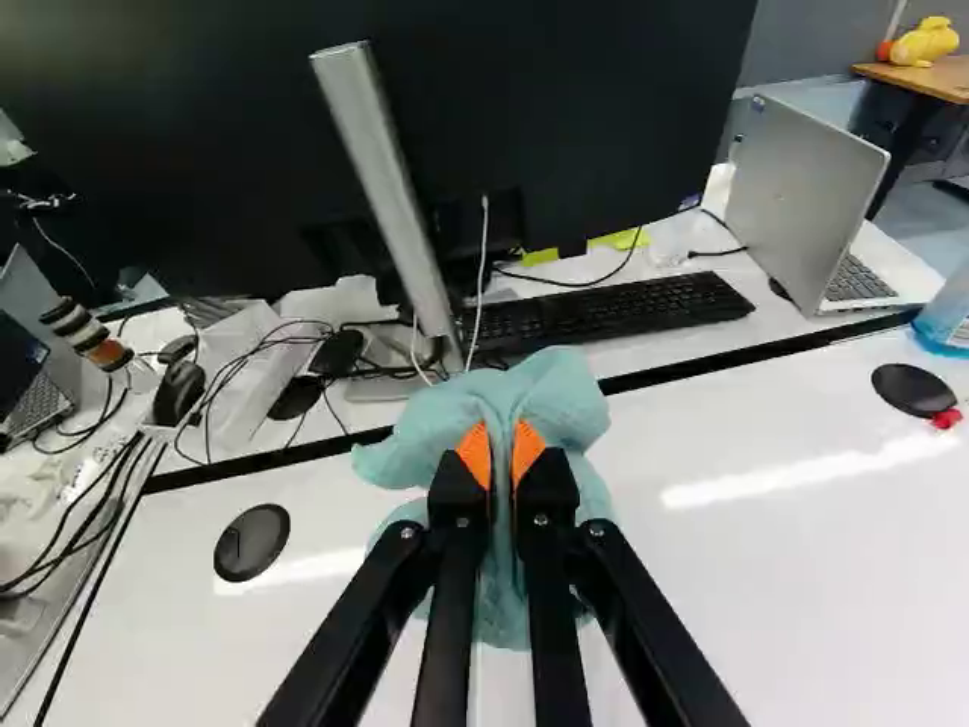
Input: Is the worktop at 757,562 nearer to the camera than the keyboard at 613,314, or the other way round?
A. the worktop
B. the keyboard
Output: A. the worktop
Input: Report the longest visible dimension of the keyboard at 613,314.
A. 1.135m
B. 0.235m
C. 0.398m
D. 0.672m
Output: C. 0.398m
